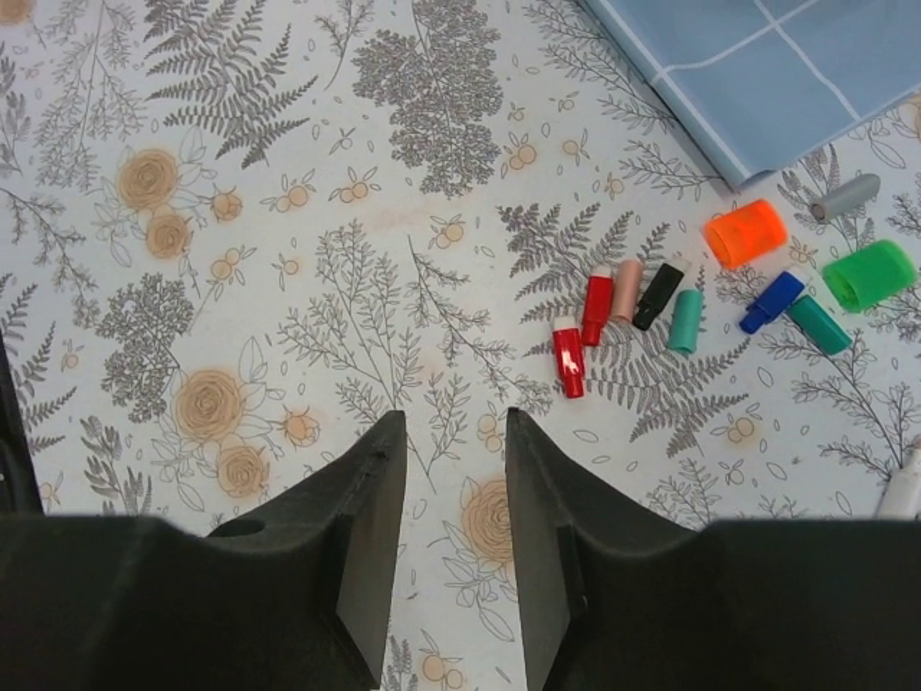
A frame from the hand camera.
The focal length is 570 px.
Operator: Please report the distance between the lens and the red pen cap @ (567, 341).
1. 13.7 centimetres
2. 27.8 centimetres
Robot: 2
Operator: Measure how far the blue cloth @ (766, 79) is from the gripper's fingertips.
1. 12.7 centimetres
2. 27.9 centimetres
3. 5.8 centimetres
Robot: 2
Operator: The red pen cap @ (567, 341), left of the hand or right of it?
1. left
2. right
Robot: 2
